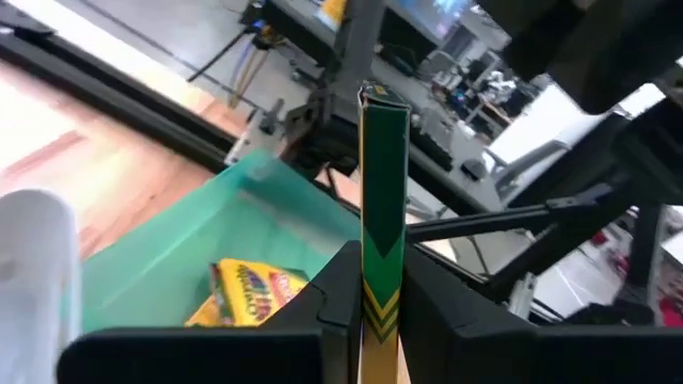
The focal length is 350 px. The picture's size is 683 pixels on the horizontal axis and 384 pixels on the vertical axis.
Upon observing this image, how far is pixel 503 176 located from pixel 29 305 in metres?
2.343

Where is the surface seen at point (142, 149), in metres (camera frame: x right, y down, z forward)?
(-0.220, -0.049, 0.372)

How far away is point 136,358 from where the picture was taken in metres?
0.036

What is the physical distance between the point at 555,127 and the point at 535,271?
3.903 metres

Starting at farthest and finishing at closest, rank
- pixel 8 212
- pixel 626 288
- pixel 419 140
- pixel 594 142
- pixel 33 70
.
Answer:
pixel 594 142 → pixel 419 140 → pixel 626 288 → pixel 33 70 → pixel 8 212

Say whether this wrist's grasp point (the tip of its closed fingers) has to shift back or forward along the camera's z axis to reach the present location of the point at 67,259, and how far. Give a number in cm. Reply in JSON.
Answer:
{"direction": "forward", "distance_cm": 7.4}

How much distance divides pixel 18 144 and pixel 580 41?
1.323ft

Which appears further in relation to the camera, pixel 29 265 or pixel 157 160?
pixel 157 160

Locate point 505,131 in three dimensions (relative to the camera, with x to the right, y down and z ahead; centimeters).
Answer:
(186.8, -73.7, 400.0)

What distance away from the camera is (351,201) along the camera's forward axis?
555 millimetres

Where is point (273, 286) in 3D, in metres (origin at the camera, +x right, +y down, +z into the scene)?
(-0.063, 0.082, 0.309)

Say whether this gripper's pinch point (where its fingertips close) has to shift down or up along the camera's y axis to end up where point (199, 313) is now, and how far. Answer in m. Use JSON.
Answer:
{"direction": "down", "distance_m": 0.075}

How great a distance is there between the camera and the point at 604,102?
141mm

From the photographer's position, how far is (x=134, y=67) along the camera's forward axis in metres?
0.461

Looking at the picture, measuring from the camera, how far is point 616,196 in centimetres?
42.7

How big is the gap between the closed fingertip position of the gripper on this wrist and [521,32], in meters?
0.125

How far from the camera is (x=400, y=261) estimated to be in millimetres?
79

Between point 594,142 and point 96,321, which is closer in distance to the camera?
point 96,321

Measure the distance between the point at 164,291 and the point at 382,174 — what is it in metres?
0.263

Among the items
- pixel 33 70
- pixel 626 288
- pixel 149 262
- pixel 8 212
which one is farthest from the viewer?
pixel 626 288

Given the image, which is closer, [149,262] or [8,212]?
[8,212]

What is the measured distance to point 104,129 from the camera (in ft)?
1.182

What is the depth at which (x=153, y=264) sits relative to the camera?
28.4cm

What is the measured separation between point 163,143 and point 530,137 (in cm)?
421.1

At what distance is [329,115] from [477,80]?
4.540 m

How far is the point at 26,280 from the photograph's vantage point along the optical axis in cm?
20.9

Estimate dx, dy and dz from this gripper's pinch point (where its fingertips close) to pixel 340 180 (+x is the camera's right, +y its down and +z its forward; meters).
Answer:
(-0.016, -0.043, 0.476)
